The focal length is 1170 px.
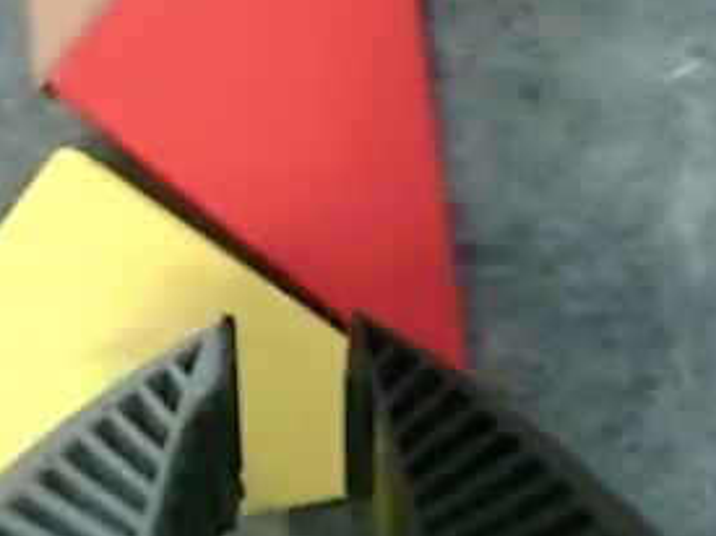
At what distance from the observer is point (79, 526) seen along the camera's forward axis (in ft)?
0.314

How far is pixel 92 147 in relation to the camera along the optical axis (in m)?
0.159

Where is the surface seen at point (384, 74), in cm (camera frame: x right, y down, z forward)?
(0.3, -2.6, 15.5)

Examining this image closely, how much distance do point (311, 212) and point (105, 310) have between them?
1.13 inches

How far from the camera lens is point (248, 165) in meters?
0.153

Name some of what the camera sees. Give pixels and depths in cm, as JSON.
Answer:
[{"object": "red triangle", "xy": [295, 102], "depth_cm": 15.5}]

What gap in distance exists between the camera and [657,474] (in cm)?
14.7

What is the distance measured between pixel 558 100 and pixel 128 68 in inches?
2.26

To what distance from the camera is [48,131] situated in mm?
158

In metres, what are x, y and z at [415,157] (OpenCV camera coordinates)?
(0.007, -0.014, 0.153)

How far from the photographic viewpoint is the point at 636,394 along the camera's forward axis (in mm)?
149

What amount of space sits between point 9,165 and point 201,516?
0.220ft

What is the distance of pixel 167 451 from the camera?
0.104 metres

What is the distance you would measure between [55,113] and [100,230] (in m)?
0.021

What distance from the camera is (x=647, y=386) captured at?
0.149 meters
